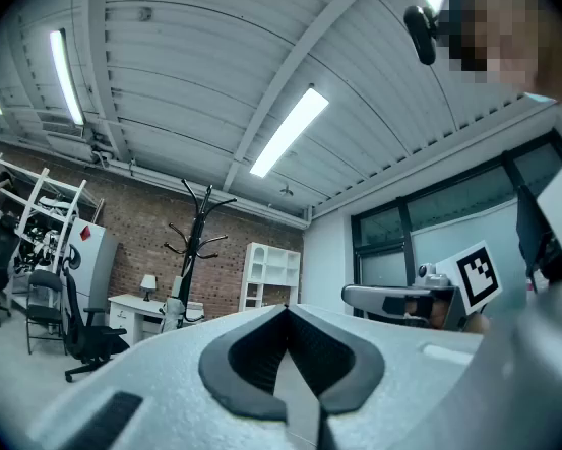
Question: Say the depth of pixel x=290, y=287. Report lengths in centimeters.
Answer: Around 287.3cm.

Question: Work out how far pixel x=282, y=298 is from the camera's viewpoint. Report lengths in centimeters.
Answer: Around 273.9cm.

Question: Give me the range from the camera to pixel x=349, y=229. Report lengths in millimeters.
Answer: Around 2605mm.

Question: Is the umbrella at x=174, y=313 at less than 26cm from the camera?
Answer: No.

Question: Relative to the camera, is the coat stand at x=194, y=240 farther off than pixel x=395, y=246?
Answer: No.

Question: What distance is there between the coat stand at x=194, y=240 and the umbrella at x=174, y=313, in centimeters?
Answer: Around 35.0cm.

